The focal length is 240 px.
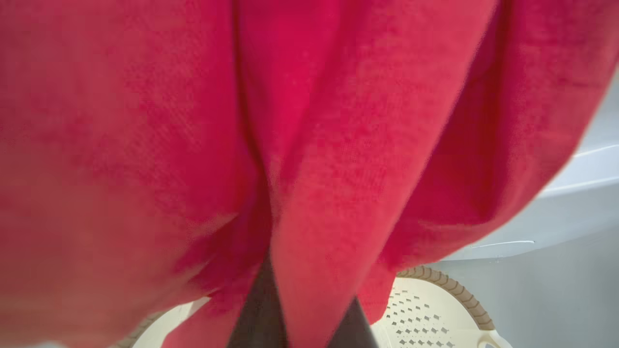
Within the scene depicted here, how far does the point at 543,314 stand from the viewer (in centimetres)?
31.6

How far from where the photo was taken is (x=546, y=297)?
328mm

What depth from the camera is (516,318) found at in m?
0.311

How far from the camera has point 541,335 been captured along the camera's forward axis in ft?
0.988

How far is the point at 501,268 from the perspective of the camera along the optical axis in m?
0.345

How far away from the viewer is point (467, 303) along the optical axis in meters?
0.184

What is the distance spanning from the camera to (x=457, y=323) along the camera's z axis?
0.187 m

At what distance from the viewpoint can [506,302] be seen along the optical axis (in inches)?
12.62
